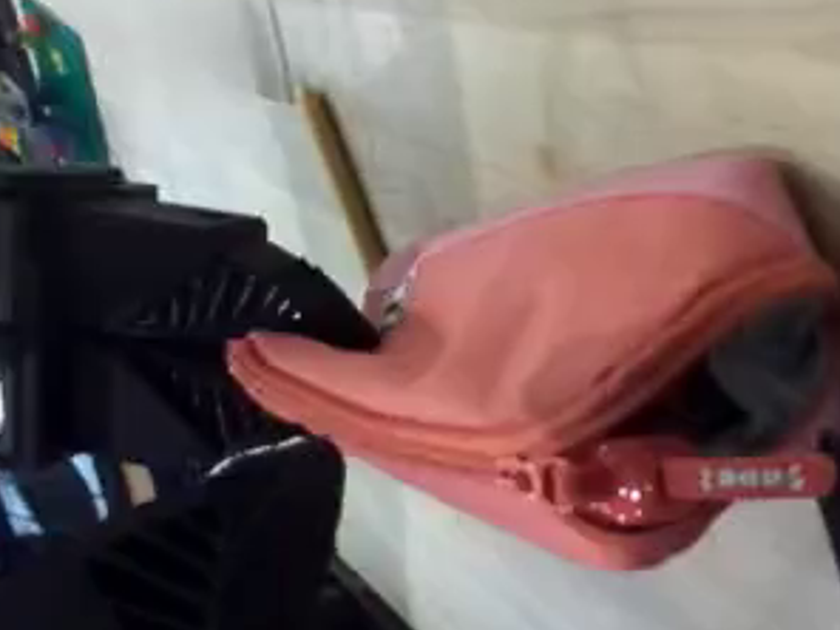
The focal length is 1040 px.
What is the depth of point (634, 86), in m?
0.282
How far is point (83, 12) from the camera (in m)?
0.718
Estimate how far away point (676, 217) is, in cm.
23.3
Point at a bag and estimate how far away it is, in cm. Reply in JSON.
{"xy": [591, 390], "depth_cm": 21.3}
